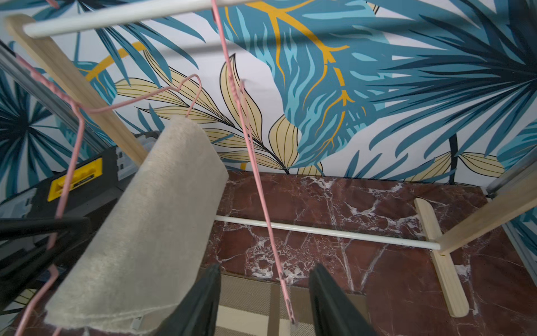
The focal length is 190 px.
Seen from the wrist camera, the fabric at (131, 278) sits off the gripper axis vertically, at 0.138 meters down.
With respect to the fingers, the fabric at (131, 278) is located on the left.
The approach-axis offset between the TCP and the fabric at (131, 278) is 0.090 meters.
